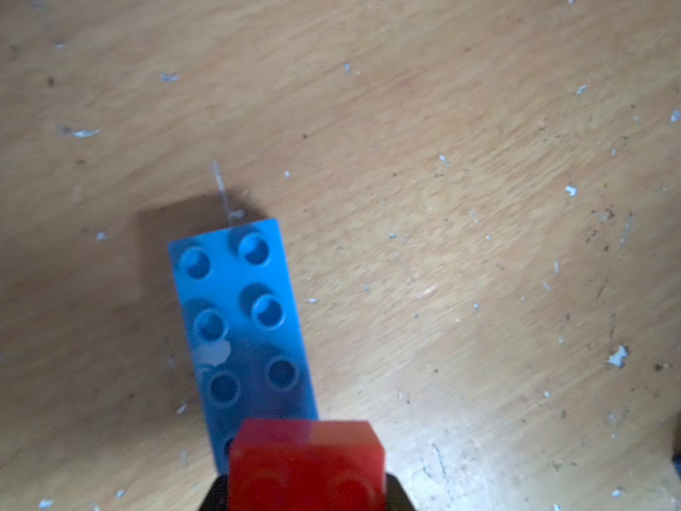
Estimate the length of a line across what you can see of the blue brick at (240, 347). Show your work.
Actual size ~ 3.0 cm
Endpoints: (192, 358), (301, 334)
Size in pixels = sqrt((301 - 192)**2 + (358 - 334)**2) = 112 px
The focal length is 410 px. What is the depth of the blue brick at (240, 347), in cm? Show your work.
Depth = focal length * actual size / size in pixels = 410 * 3.0 / 112 = 11.0 cm
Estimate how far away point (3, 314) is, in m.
0.125
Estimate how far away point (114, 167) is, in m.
0.127
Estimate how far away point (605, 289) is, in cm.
14.4
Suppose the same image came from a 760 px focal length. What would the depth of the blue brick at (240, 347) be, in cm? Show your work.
Depth = focal length * actual size / size in pixels = 760 * 3.0 / 112 = 20.4 cm
